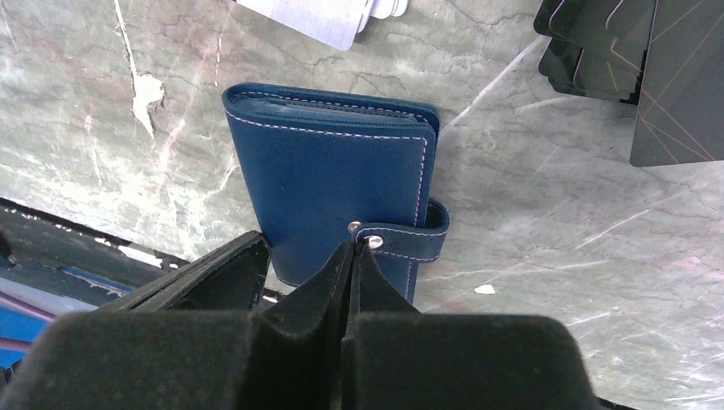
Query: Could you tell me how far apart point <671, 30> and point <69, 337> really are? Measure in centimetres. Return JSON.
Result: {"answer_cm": 12.1}
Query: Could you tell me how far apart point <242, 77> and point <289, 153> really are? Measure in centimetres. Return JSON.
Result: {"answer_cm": 3.3}
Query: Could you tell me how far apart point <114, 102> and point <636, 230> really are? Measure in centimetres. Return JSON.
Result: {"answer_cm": 21.7}
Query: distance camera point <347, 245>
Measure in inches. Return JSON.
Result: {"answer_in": 5.4}
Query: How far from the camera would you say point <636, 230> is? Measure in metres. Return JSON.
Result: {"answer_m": 0.139}
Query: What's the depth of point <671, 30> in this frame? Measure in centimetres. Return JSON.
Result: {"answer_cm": 8.4}
